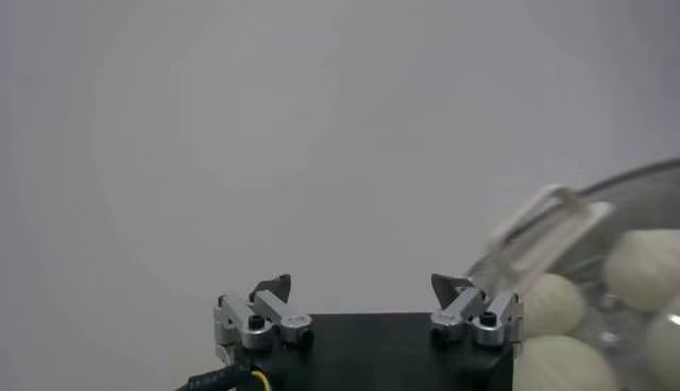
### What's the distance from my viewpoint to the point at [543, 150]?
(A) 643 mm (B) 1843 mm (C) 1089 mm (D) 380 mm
A

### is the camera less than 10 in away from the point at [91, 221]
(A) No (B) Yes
A

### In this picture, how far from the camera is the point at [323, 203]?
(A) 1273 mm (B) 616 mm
B

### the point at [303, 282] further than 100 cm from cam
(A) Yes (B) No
B

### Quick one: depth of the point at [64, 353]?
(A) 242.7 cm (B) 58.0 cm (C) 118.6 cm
B

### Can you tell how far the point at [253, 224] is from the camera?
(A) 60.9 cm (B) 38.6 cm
A

